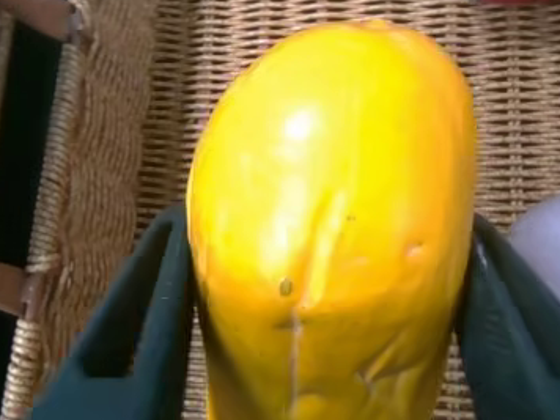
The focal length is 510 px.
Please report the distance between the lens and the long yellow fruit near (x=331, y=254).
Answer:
I'd estimate 9.2 cm.
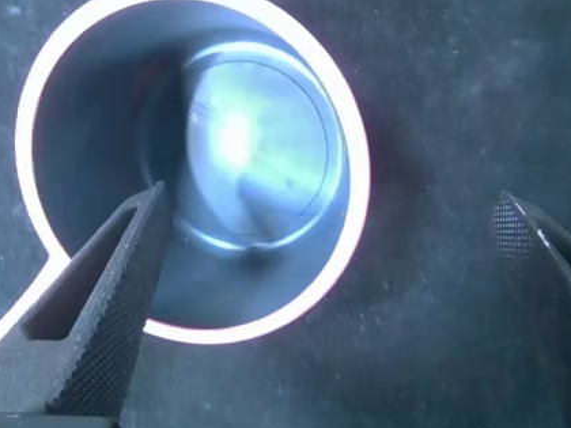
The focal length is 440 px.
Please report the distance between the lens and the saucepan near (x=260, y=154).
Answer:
I'd estimate 15.3 cm.
